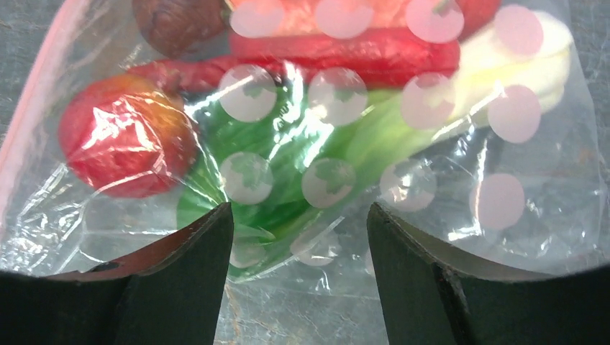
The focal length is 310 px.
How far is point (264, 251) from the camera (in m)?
0.166
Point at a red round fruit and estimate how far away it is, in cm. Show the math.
Position in the image: (128, 140)
Opposite edges: (64, 154), (190, 120)
Span in the image = √((190 − 64)² + (154 − 120)²) = 131 px
True span ≈ 6.8 cm
Depth = focal length × true span / span in the image = 310 × 6.8 / 131 = 16.1 cm
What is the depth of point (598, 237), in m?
0.217
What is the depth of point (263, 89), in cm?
14.1
